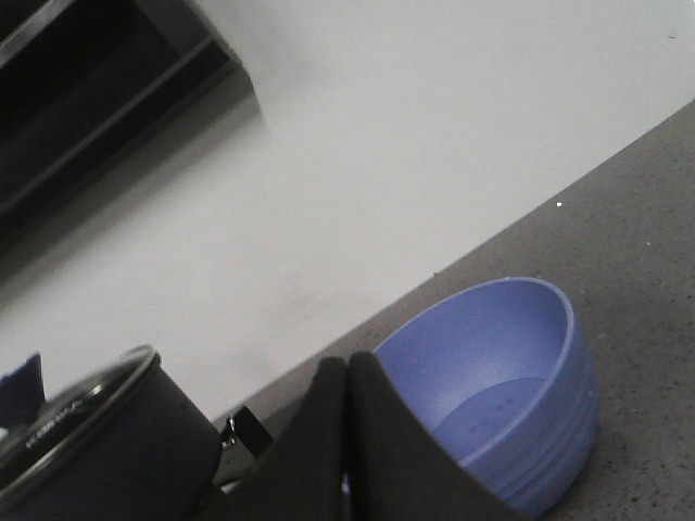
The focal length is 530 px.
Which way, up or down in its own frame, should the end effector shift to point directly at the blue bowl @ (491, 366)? down
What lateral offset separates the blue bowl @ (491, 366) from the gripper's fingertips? 9.4 cm to the right
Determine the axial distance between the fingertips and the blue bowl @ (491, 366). 20.1 cm
